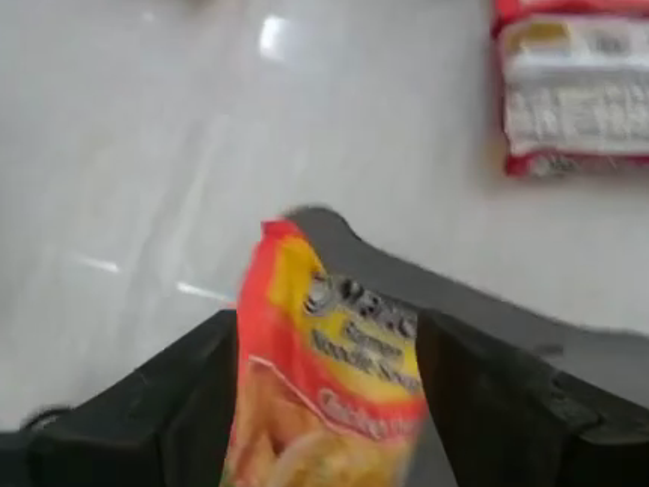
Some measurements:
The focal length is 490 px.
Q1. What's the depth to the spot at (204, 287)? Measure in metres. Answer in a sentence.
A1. From the viewpoint of this photo, the spot at (204, 287) is 0.271 metres away.

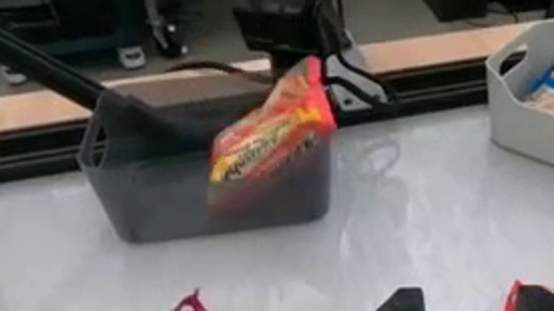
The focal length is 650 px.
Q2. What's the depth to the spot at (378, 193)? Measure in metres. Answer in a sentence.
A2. From the viewpoint of this photo, the spot at (378, 193) is 0.570 metres away.

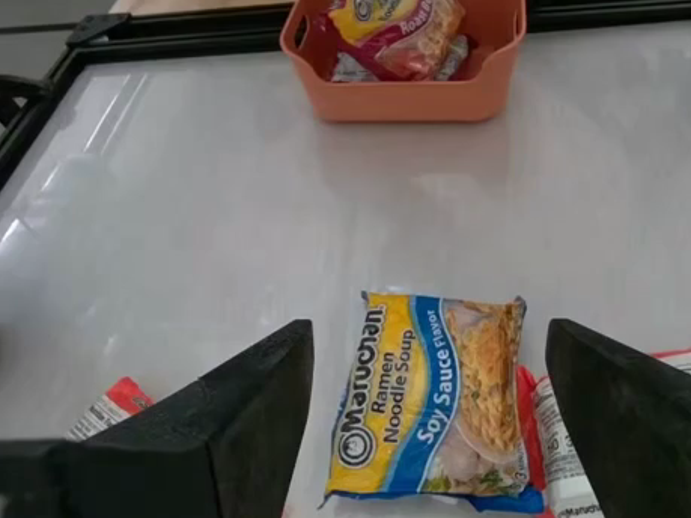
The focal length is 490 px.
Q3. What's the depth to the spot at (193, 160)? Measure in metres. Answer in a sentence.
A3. From the viewpoint of this photo, the spot at (193, 160) is 0.469 metres away.

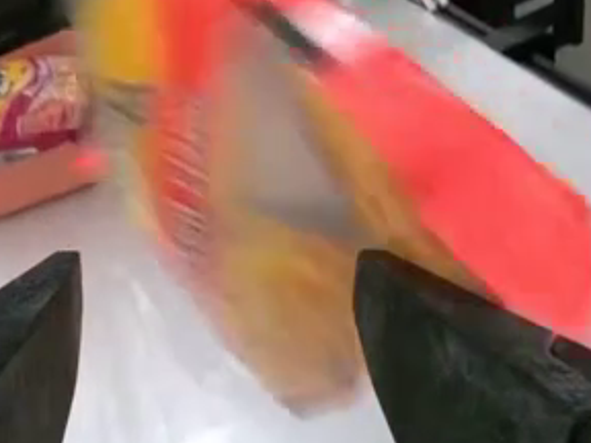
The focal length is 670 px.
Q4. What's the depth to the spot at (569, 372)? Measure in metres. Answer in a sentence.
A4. From the viewpoint of this photo, the spot at (569, 372) is 0.074 metres away.

